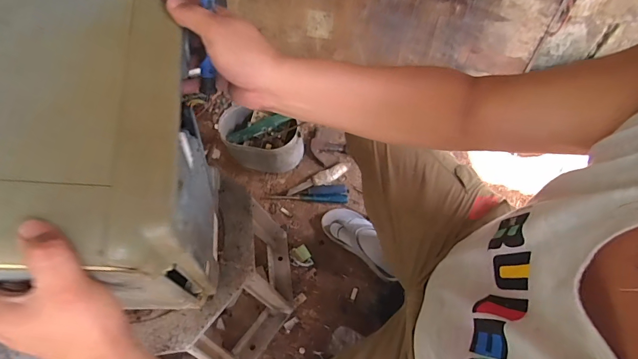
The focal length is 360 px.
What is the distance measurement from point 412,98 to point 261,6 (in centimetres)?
88.9

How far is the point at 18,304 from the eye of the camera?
22.7cm

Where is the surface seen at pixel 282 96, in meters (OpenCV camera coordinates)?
(-0.034, -0.078, 0.341)

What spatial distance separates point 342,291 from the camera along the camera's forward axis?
978 millimetres

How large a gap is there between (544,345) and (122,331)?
0.290m

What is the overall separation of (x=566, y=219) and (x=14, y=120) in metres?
0.397

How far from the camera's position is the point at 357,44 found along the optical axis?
1.084 metres

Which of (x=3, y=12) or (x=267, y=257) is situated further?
(x=267, y=257)

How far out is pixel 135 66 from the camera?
304 millimetres

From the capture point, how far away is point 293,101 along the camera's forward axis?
0.347 meters

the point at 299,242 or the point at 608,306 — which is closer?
the point at 608,306

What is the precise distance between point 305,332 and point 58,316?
0.783 metres

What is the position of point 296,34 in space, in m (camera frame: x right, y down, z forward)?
(-0.070, -0.455, 1.134)

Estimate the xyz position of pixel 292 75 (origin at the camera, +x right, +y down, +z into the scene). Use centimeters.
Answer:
(-2.5, -9.6, 33.5)

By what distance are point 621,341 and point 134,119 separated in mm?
342

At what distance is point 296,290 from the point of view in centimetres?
98.4

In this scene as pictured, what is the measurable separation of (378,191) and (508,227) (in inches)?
12.89

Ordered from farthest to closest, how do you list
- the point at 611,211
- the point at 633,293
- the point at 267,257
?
the point at 267,257, the point at 611,211, the point at 633,293

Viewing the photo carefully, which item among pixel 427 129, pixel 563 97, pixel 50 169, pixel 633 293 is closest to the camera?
pixel 633 293

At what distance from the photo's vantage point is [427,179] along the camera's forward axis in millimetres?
585

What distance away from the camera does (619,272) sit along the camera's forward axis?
202 mm

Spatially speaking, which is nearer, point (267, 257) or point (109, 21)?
point (109, 21)

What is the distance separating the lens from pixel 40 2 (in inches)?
11.76
